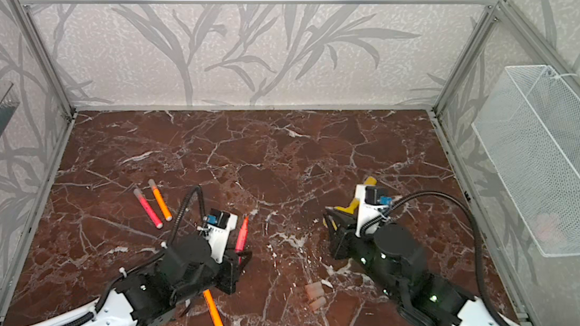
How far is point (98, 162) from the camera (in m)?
1.111
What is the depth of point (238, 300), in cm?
86.5
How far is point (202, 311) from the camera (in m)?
0.847
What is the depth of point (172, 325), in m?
0.829
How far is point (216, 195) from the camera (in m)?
1.043
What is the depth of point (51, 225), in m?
0.980
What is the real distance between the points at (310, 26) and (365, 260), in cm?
65.3
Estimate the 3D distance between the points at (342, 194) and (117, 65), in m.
0.742
